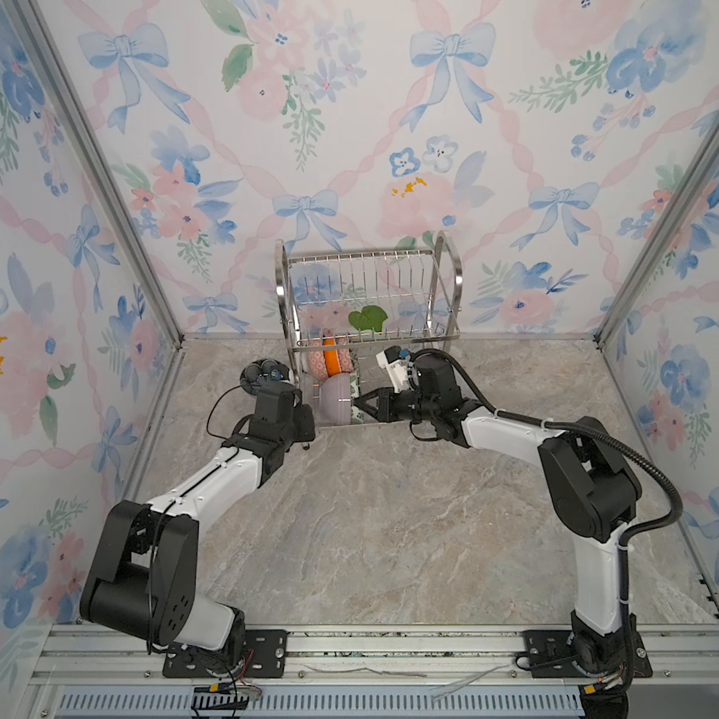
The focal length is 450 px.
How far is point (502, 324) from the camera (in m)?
1.251
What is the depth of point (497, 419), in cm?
68.3
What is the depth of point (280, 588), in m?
0.827
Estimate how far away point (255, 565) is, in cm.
85.1
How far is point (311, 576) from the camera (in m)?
0.839
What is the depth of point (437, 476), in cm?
97.0
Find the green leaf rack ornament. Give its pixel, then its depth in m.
(372, 317), 0.885 m
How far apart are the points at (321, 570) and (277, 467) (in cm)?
28.3
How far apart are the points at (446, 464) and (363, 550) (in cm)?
26.4
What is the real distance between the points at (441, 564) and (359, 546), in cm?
16.1
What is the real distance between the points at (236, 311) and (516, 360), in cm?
76.2
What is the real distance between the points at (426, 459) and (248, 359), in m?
0.534
